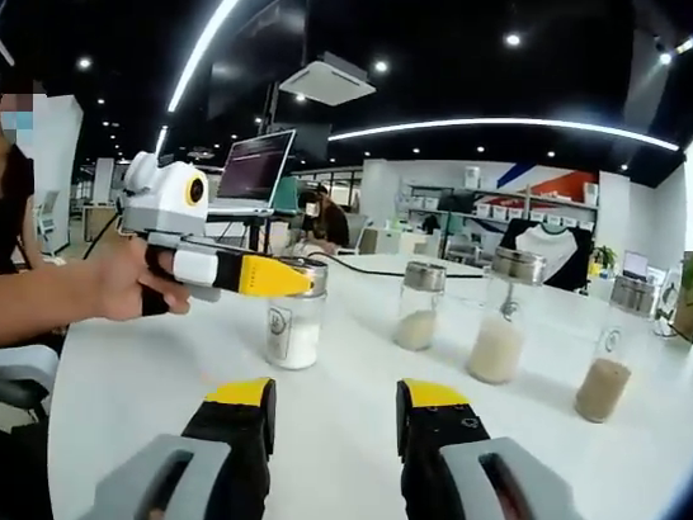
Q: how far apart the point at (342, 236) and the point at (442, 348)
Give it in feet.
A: around 7.2 ft
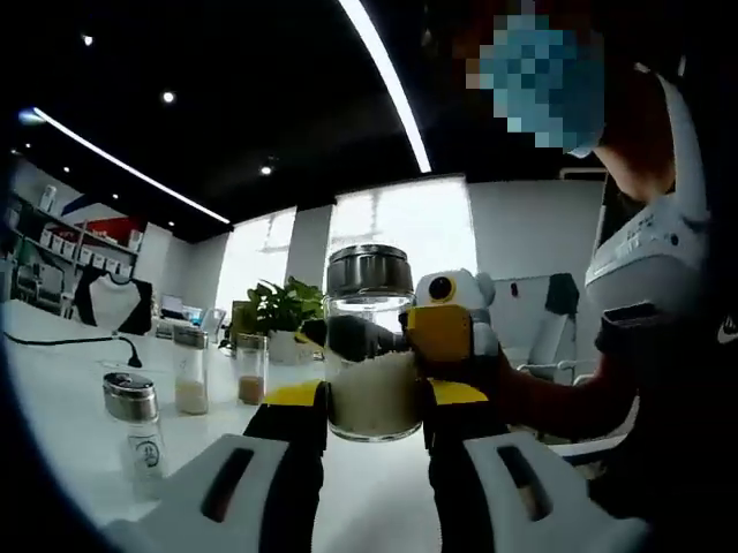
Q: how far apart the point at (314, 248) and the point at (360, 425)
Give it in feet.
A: around 10.1 ft
